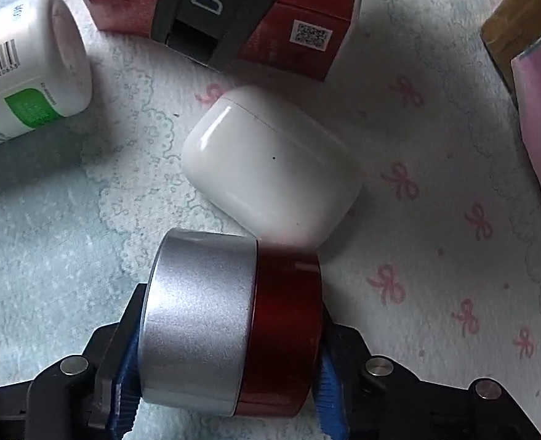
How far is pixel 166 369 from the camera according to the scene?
0.09 m

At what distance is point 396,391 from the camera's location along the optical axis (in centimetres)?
7.5

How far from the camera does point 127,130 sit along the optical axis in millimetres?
137

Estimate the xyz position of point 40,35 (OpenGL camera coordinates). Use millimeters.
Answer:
(-73, 60, -96)

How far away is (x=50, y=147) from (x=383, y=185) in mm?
132

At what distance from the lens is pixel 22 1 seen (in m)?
0.10

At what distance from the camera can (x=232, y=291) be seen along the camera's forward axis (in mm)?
93

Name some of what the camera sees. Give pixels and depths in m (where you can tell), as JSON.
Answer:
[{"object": "white earbud case", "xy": [269, 164], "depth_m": 0.122}, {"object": "brown cardboard box", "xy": [530, 7]}]

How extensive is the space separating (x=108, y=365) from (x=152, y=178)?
2.95 inches

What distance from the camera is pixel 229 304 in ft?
0.30

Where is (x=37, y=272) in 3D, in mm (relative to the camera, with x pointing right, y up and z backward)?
(-89, -21, -125)

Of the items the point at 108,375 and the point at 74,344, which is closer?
the point at 108,375

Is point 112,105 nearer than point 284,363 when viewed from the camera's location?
No

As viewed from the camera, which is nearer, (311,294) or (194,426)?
(311,294)

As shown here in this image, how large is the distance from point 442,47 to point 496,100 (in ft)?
0.12

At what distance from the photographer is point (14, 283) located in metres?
0.12

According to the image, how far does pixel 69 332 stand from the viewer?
0.399 feet

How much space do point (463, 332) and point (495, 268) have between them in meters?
0.03
